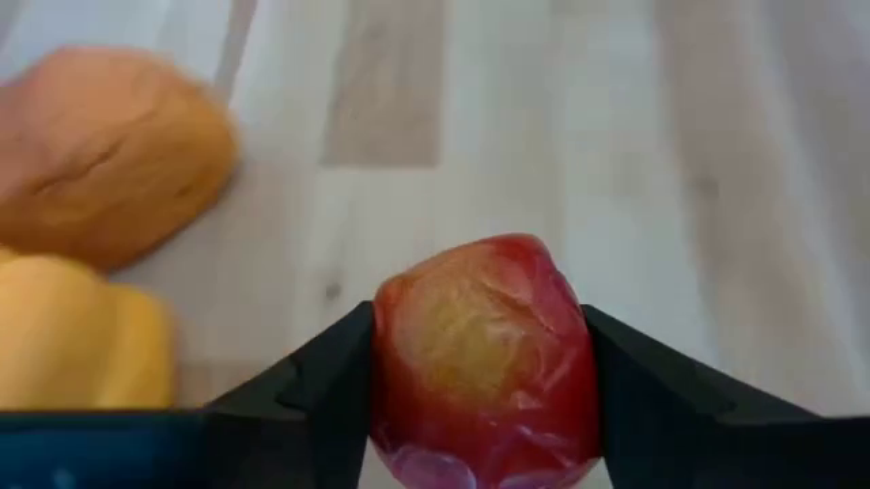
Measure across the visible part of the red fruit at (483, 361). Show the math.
Physical span ~ 4.3 cm
Endpoints: (375, 361), (593, 361)
Apparent span = 593 - 375 = 218 px
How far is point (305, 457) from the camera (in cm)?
6.0
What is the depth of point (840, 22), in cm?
17.2
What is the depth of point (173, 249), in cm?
15.1
